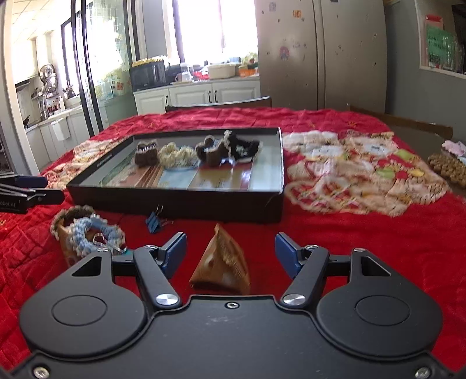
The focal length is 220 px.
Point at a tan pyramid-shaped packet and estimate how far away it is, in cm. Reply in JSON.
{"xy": [222, 264], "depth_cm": 15.4}
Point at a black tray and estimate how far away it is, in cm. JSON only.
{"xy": [181, 201], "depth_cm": 23.4}
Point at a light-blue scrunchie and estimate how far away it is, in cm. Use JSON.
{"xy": [93, 233], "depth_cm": 20.5}
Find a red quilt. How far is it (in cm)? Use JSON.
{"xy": [383, 235], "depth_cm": 18.7}
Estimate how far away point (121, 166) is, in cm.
38.2
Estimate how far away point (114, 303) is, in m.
0.05
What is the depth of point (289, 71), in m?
1.26
